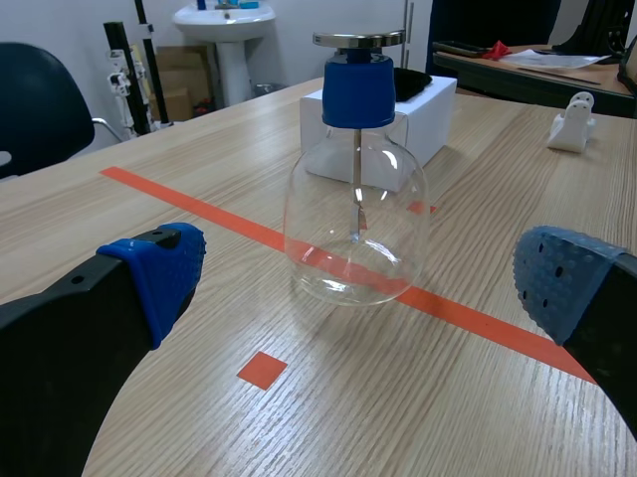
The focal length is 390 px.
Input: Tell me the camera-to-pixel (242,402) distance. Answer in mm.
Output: Around 211 mm.
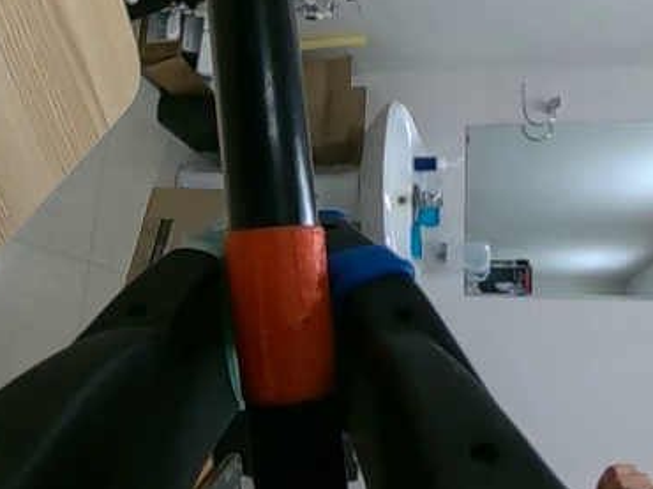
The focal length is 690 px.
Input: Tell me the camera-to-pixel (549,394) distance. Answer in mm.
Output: Around 2274 mm.
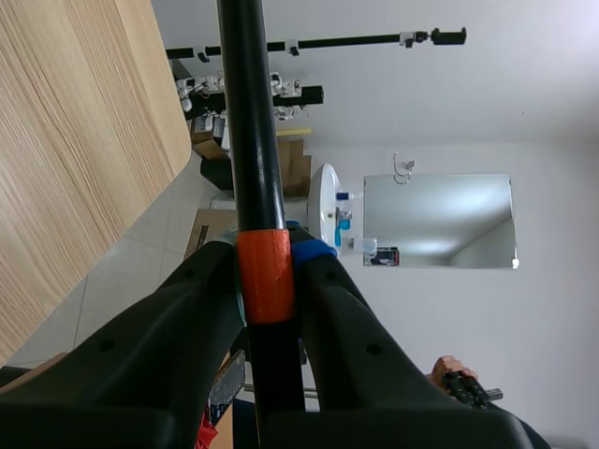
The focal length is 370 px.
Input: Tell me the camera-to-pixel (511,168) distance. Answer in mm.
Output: Around 2342 mm.
